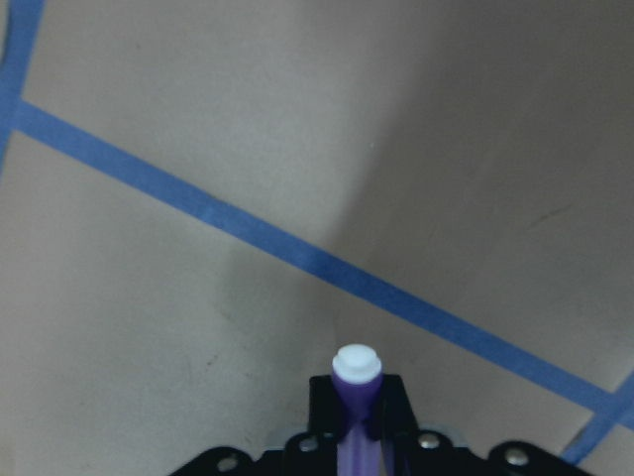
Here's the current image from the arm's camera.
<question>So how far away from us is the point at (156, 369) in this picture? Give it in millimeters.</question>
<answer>178 mm.</answer>
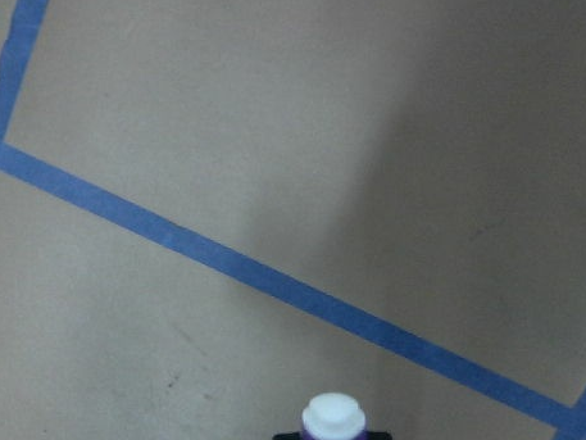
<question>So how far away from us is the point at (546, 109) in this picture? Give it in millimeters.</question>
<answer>203 mm.</answer>
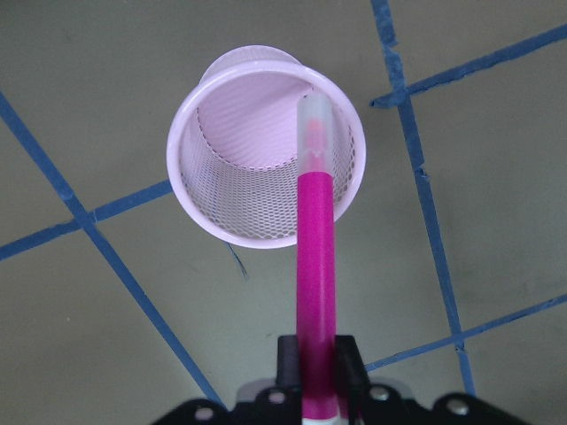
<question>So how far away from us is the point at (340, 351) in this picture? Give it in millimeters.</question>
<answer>142 mm.</answer>
